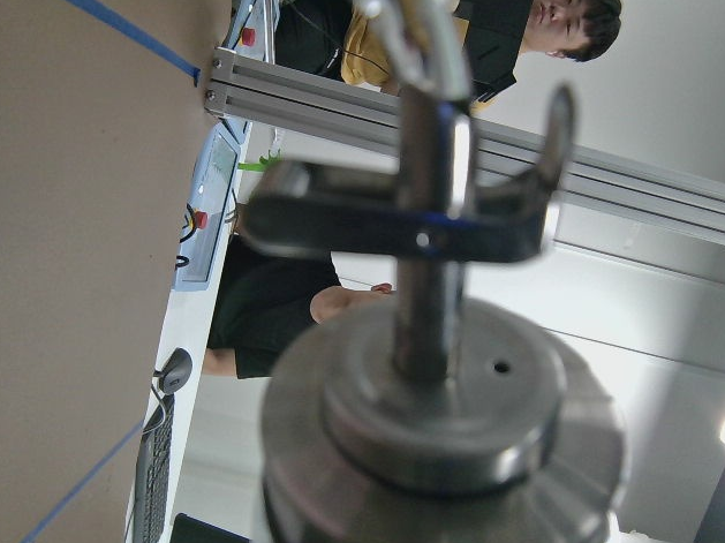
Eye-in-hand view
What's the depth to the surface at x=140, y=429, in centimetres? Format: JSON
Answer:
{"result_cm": 64.1}
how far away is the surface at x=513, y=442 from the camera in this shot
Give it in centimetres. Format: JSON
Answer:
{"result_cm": 11.1}
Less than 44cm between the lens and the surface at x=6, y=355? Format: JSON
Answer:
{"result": true}
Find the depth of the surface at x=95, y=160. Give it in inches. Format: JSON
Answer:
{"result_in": 15.1}
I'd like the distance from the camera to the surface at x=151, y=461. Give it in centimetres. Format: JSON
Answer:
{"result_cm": 103.8}
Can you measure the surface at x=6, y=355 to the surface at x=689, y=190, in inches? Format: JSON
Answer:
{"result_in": 24.9}
